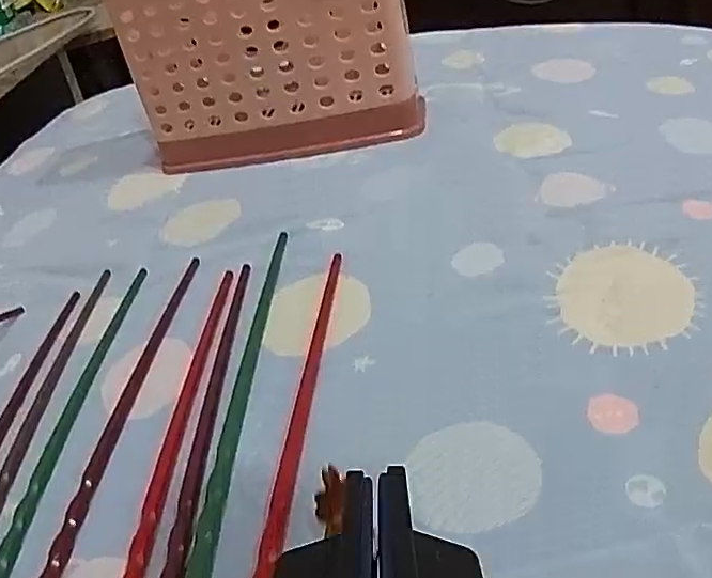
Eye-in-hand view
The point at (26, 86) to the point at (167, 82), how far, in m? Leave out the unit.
0.440

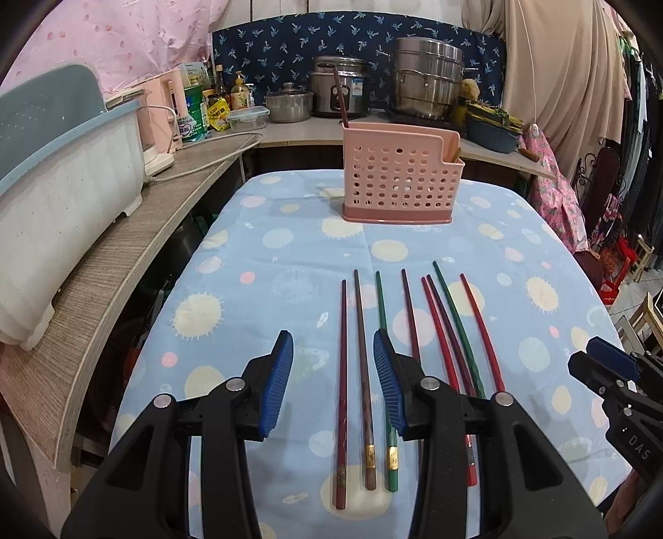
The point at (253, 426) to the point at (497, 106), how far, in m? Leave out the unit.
1.412

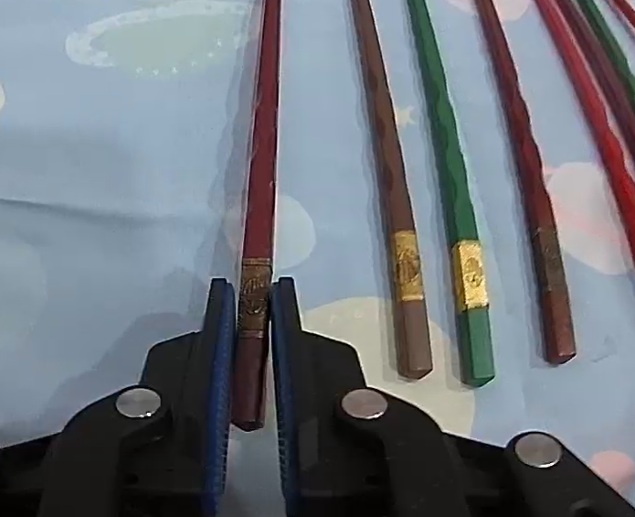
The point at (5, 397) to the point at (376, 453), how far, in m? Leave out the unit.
0.100

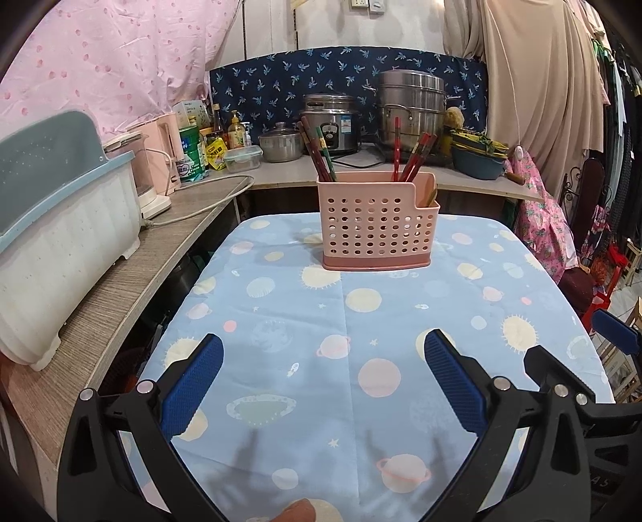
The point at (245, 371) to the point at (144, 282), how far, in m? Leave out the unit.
0.202

